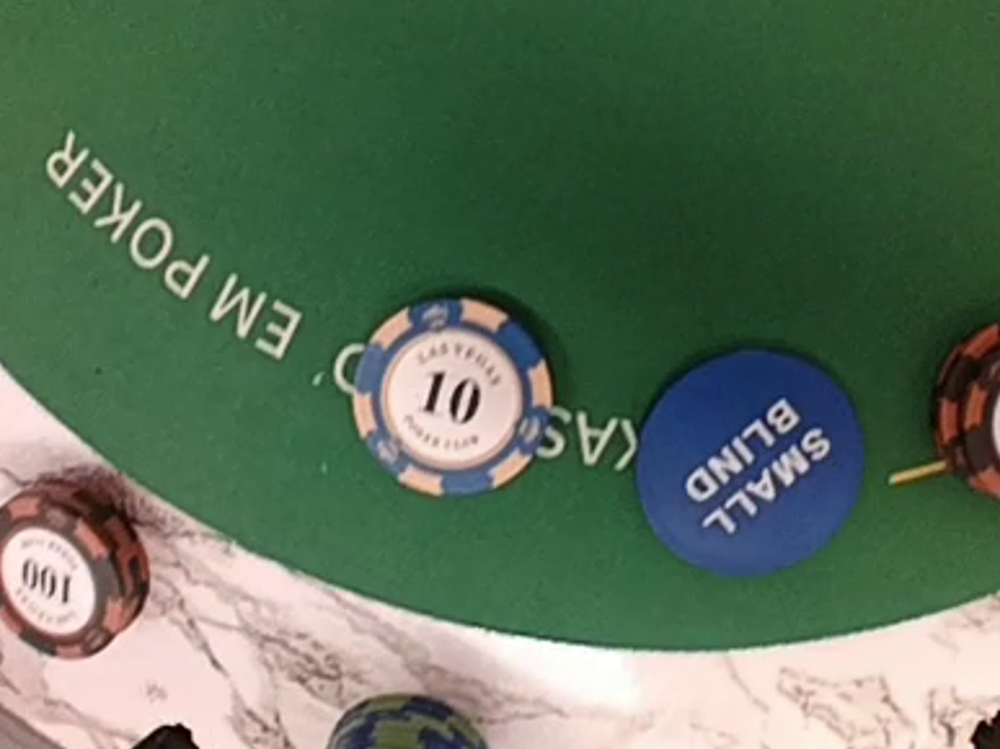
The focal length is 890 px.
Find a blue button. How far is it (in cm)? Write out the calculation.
Location: (750, 445)
Endpoints: (639, 463), (861, 463)
Span in pixels = 861 - 639 = 222 px
Real span ≈ 4.8 cm
Distance from the camera = focal length · real span / span in pixels = 890 · 4.8 / 222 = 19.2 cm
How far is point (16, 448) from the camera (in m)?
0.182
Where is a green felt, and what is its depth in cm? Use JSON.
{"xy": [665, 40], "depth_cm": 17.3}
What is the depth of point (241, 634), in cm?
19.1
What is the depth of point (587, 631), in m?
0.190
